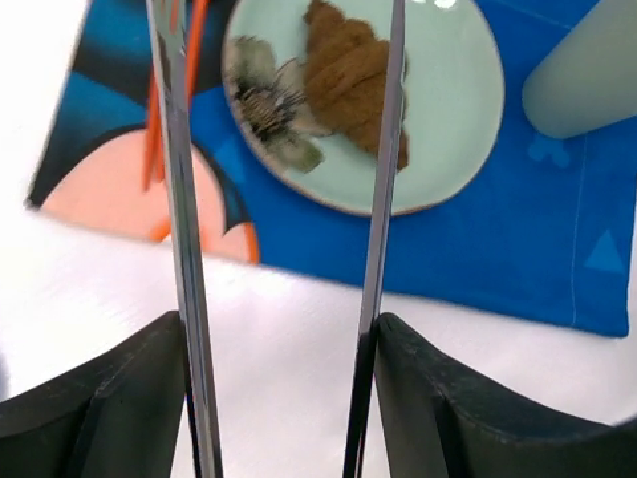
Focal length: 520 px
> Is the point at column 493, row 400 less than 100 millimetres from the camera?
yes
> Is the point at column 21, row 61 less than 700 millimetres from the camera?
yes
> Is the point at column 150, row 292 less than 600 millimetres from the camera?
yes
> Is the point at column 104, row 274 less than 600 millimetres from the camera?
yes
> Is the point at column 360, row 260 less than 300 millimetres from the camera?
no
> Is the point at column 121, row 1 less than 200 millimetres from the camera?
no
